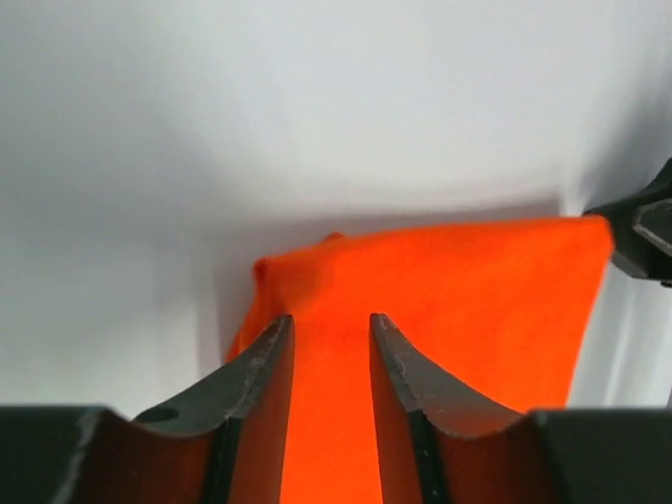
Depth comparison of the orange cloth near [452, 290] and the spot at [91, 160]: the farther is the orange cloth near [452, 290].
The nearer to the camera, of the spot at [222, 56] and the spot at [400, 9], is the spot at [222, 56].
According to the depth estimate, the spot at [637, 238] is 307 mm from the camera.
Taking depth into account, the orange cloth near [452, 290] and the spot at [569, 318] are 118 mm apart.
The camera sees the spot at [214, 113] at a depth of 143 mm.
